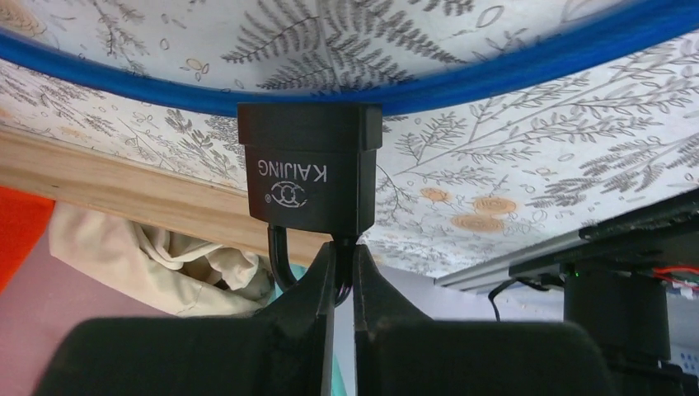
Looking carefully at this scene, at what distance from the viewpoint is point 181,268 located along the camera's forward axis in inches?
14.42

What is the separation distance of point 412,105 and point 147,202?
0.273m

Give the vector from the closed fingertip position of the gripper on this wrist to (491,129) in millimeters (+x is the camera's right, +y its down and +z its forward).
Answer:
(65, -51, 9)

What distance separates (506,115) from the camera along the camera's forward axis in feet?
0.483

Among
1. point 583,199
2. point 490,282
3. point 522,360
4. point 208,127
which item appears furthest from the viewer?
point 490,282

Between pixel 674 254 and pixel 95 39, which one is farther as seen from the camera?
pixel 674 254

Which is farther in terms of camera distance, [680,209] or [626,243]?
[626,243]

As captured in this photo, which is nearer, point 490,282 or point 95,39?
point 95,39

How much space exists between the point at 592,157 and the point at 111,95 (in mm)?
266

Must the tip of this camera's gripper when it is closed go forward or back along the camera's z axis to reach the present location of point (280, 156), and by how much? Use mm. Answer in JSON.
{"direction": "back", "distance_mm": 35}

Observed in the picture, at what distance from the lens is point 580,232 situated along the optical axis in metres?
0.245

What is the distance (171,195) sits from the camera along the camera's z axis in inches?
12.68

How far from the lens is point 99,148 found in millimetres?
317

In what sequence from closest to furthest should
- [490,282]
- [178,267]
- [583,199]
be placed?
[583,199], [178,267], [490,282]

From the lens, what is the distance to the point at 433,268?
1.493 ft

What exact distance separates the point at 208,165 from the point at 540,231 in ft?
0.863

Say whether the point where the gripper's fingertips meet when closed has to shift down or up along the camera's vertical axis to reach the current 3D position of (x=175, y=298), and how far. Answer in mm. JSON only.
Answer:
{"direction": "down", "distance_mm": 80}

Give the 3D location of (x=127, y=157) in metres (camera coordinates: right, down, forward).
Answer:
(-0.207, -0.041, 0.325)

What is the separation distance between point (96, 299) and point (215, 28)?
51.0 cm

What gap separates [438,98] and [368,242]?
279 millimetres

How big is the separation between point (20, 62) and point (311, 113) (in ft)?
0.566

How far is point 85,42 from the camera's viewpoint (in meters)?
0.168

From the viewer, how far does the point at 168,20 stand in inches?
5.54

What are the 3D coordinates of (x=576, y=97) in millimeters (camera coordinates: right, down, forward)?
(83, -38, 129)

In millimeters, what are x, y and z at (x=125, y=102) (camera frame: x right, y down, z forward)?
(-140, -62, 219)

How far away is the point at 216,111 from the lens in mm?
179

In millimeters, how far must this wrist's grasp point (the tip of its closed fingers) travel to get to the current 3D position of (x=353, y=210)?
34
